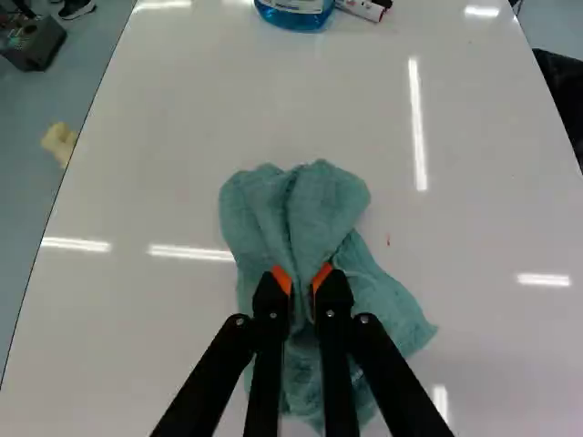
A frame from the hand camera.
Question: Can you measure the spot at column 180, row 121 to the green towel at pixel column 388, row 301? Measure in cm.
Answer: 30.5

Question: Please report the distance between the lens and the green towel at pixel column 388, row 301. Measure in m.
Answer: 0.195

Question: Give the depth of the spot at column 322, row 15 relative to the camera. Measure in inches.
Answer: 11.6

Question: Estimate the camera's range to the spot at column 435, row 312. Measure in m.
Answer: 0.201

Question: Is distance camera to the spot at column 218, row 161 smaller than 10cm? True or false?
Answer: False.

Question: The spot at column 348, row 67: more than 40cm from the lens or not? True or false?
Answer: False.

